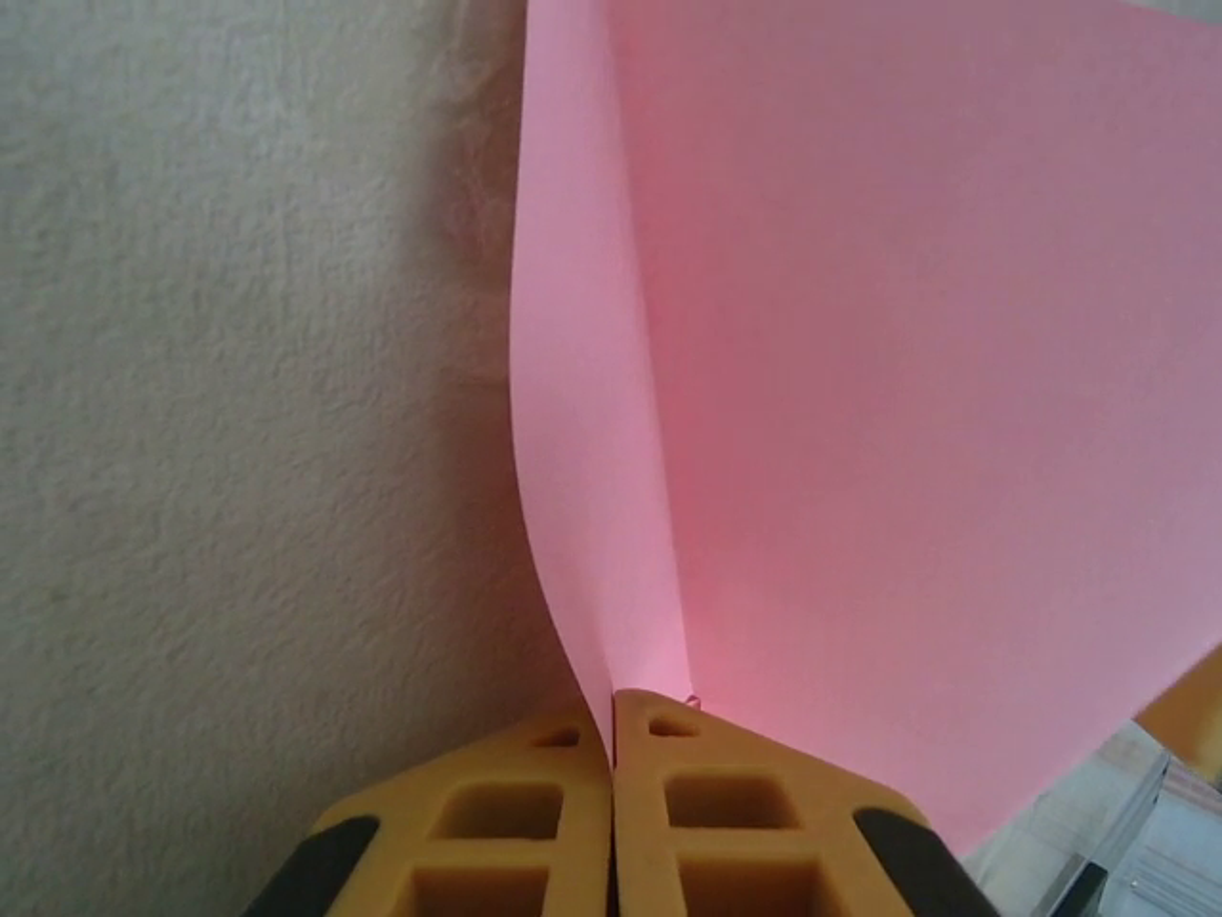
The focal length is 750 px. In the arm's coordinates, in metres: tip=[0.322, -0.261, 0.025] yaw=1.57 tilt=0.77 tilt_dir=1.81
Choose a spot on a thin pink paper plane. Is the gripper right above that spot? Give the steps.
Thin pink paper plane: pixel (898, 383)
Going straight down, the gripper lands at: (568, 697)
Offset right in the picture ~ 0.042 m
Offset up in the picture ~ 0.040 m
Picture right, in the arm's axes = (cos(yaw), sin(yaw)) = (cos(1.57), sin(1.57)) = (0.001, 1.000)
Picture up, in the arm's axes = (-sin(yaw), cos(yaw)) = (-1.000, 0.001)
Move = offset right * picture right + offset up * picture up = 0.042 * (0.001, 1.000) + 0.040 * (-1.000, 0.001) = (-0.040, 0.042) m
New position = tip + move = (0.322, -0.261) + (-0.040, 0.042) = (0.282, -0.219) m
Length of the move = sqrt((-0.040)**2 + 0.042**2) = 0.058 m
Lined up (within 0.02 m)? 0.058 >= 0.02, so no
